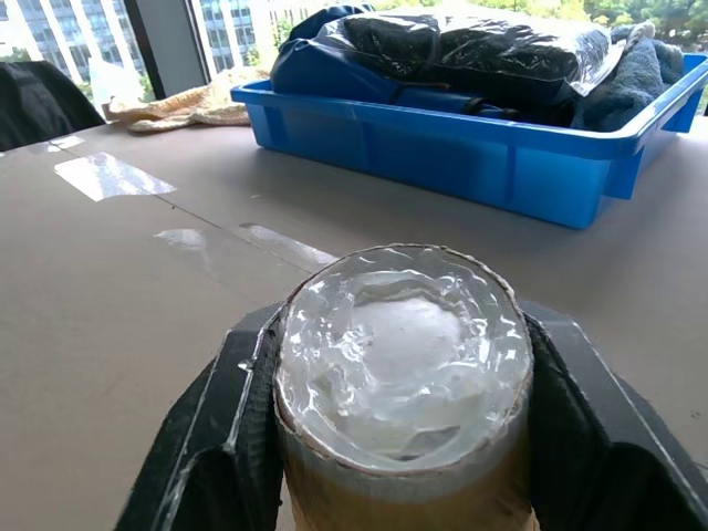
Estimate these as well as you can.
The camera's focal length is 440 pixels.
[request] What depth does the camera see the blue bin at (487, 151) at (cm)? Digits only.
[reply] 26.8
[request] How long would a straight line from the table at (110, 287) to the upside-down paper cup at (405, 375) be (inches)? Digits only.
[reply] 9.7
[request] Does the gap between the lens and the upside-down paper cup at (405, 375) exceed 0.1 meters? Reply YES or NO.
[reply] NO.
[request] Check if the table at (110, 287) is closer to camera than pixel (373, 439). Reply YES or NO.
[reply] NO.
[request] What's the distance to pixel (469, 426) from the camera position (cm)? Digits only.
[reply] 6.3
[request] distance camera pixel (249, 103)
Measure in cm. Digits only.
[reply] 41.8
